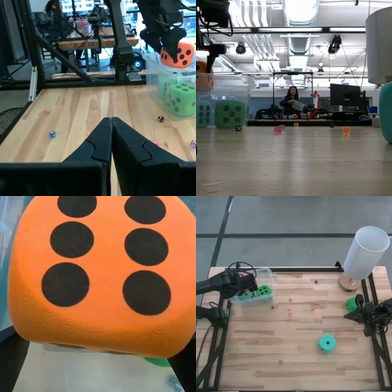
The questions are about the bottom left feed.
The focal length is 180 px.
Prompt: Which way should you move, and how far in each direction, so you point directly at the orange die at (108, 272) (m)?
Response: right 0.000 meters, then up 0.041 meters

